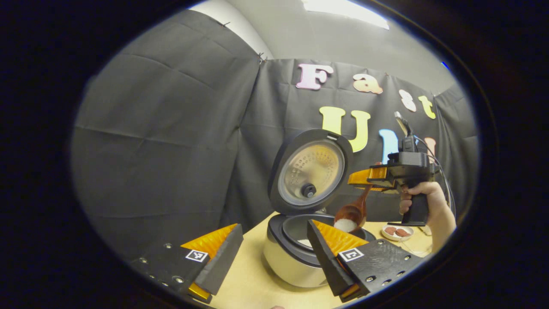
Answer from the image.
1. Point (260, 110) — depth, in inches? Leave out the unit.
36.8
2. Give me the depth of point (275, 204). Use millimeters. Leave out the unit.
347
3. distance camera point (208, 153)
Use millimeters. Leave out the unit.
673
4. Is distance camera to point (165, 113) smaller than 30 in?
Yep
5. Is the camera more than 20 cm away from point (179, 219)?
Yep
